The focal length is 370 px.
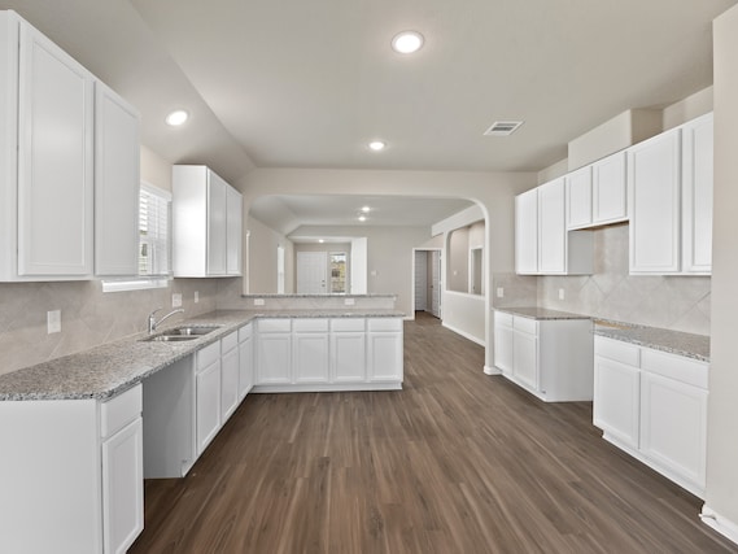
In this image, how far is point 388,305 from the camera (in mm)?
4753

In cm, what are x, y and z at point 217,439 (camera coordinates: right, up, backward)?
(-123, -131, -297)

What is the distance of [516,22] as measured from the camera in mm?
2041

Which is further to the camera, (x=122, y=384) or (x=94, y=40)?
(x=94, y=40)

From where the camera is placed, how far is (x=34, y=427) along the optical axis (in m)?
1.38

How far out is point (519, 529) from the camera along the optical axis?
1.96 m

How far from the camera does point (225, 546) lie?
180cm

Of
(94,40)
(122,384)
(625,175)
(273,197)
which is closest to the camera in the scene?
(122,384)

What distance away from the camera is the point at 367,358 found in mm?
4130

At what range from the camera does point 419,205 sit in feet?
24.3

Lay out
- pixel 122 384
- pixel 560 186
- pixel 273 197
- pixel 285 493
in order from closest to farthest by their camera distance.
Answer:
pixel 122 384
pixel 285 493
pixel 560 186
pixel 273 197

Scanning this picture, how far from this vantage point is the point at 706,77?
2.62 metres

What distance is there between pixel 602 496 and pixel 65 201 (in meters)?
3.24

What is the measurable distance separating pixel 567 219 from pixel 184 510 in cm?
400

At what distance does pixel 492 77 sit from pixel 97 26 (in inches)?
91.5

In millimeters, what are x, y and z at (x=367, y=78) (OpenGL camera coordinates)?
(-12, 1381, -2586)

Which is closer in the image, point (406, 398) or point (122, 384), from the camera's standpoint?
point (122, 384)

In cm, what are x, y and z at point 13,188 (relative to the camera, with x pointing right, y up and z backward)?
(-133, 33, -136)

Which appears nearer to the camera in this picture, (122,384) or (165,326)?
(122,384)

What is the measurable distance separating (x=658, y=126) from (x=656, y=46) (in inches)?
42.3

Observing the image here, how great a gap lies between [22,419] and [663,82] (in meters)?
4.12

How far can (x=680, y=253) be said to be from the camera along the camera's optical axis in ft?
8.41

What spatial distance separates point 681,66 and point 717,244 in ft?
4.36
